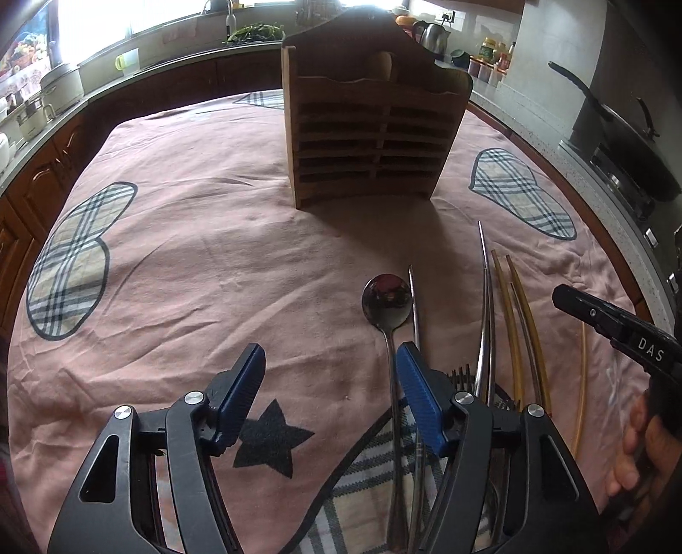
- Straight-line distance, the surface at (212, 231) to the surface at (521, 210) (centimetres)?
= 34.9
- What distance is the surface at (521, 210) from the camera at (centimetres)?
= 25.9
- Which object has the greater depth, the surface at (221, 113) or the surface at (212, 231)?
= surface at (221, 113)
- How far back from the lens is the surface at (125, 237) (centimetres)?
= 19.1
- Checking: how far is the surface at (436, 209) from the surface at (433, 240) (centimetres)?
= 4.8
- How far is the surface at (221, 113) from the surface at (299, 345) (centimetres)?
= 40.9
- What's the depth to the surface at (436, 209) (centimetres)?
= 23.9
